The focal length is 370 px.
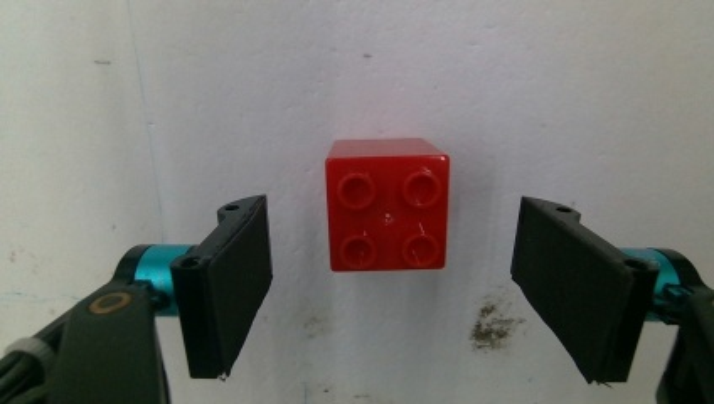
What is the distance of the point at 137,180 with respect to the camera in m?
0.13

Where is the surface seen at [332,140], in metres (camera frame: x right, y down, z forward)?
(-0.009, -0.021, 0.126)

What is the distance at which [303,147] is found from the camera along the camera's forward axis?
12.7cm

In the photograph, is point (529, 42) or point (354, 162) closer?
point (354, 162)

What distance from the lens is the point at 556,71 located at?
0.397ft

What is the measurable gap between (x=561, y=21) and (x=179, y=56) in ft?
0.41

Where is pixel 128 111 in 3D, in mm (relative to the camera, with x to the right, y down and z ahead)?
(-78, -31, 123)

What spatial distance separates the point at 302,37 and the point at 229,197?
60 mm

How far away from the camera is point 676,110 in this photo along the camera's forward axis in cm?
12.5

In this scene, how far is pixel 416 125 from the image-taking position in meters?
0.12

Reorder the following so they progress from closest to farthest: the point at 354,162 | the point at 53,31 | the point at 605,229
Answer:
the point at 354,162 < the point at 53,31 < the point at 605,229

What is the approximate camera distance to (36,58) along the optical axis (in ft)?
0.39

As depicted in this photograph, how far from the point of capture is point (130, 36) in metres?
0.12

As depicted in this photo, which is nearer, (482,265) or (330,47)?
(330,47)

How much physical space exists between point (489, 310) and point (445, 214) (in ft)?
0.24

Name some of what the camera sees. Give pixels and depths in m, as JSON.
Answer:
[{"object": "red block", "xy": [386, 204], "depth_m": 0.091}]

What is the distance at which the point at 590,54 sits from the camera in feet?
0.39

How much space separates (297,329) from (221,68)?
0.10 metres
